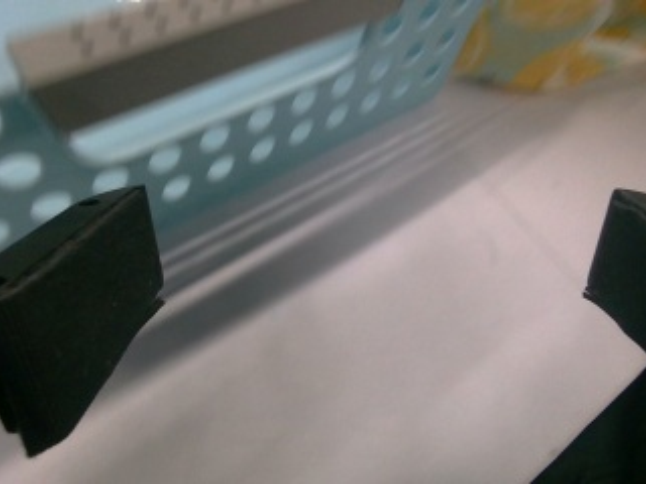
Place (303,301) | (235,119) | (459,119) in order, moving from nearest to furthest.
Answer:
(235,119)
(303,301)
(459,119)

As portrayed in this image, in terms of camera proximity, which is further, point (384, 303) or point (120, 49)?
point (384, 303)

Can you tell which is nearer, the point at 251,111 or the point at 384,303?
the point at 251,111

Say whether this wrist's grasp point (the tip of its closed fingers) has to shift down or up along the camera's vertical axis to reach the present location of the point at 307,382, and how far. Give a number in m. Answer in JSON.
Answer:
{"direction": "down", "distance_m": 0.047}

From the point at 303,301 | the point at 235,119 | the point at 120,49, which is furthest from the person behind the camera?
the point at 303,301

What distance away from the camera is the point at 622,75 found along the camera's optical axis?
0.21 meters

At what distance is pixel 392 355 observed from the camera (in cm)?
13.7

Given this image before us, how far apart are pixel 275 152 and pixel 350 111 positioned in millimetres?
31

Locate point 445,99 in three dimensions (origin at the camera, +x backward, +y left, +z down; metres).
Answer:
(-0.190, -0.054, -0.063)

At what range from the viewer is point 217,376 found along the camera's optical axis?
0.13m

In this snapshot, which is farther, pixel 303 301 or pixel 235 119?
pixel 303 301

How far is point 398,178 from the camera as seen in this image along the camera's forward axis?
0.17m

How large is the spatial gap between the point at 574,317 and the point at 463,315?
40 mm

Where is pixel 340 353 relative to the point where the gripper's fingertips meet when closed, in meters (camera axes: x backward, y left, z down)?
(-0.030, 0.005, 0.040)

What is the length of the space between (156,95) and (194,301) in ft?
0.24

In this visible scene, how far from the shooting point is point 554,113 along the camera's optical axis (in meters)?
0.19

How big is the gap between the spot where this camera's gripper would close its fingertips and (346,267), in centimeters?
4.5

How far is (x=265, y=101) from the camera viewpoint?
0.12m

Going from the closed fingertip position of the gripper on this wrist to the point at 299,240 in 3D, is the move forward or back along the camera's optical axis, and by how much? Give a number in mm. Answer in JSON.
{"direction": "forward", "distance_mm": 46}

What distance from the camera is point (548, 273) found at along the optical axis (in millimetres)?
154

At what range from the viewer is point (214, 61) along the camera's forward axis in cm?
8.9

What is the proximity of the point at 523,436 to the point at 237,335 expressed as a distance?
0.303 feet

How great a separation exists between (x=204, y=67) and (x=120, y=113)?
19 mm

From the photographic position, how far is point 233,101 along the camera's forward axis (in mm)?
119

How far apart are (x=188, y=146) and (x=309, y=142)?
4.9 cm

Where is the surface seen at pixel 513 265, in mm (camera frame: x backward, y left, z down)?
(-155, -69, 8)

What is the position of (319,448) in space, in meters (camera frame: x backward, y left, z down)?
(-0.124, 0.001, 0.059)
